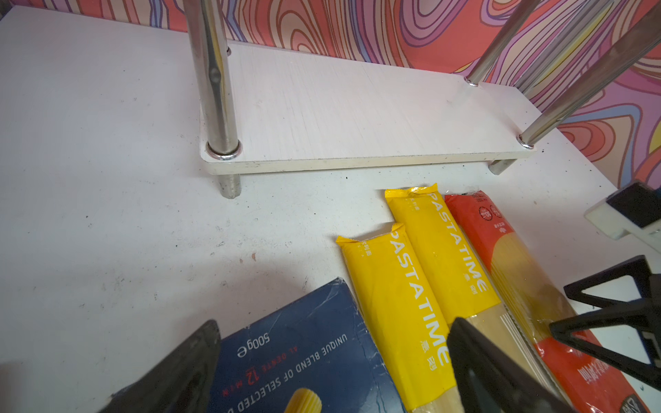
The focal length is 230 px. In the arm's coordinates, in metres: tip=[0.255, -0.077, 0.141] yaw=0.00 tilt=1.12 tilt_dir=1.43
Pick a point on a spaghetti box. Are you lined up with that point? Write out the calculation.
Spaghetti box: pixel (308, 347)
Where the gripper would land if it went straight down: (303, 353)
Error right in the picture ≈ 0.003 m
Error up in the picture ≈ 0.002 m
Picture right, in the arm's axes = (cos(yaw), sin(yaw)) = (cos(0.00), sin(0.00)) = (1.000, 0.000)
Picture up, in the arm's axes = (-sin(yaw), cos(yaw)) = (0.000, 1.000)
Move = error right × picture right + error up × picture up = 0.003 × (1.000, 0.000) + 0.002 × (0.000, 1.000) = (0.003, 0.002) m
Goal = tip + move = (0.255, -0.077) + (0.003, 0.002) = (0.258, -0.075) m
Length of the move = √(0.003² + 0.002²) = 0.004 m
Lined up (within 0.02 m)? 0.004 < 0.02, so yes
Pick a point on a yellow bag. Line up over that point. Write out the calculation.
Yellow bag: pixel (464, 293)
Where the gripper would land if it went straight down: (303, 353)
Error right in the picture ≈ 0.180 m
Error up in the picture ≈ 0.057 m
Picture right, in the arm's axes = (cos(yaw), sin(yaw)) = (cos(0.00), sin(0.00)) = (1.000, 0.000)
Picture up, in the arm's axes = (-sin(yaw), cos(yaw)) = (0.000, 1.000)
Move = error right × picture right + error up × picture up = 0.180 × (1.000, 0.000) + 0.057 × (0.000, 1.000) = (0.180, 0.057) m
Goal = tip + move = (0.255, -0.077) + (0.180, 0.057) = (0.435, -0.020) m
Length of the move = √(0.180² + 0.057²) = 0.189 m
Already lined up (within 0.02 m)? 0.189 ≥ 0.02, so no
